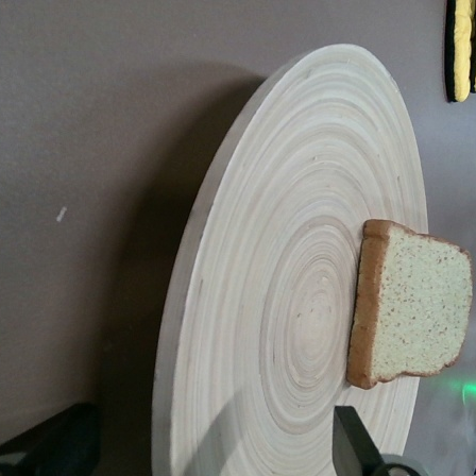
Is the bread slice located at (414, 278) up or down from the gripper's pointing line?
up

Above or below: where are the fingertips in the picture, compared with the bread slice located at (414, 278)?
below

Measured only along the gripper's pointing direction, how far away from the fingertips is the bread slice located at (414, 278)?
14.3 cm

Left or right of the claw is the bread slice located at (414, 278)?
right

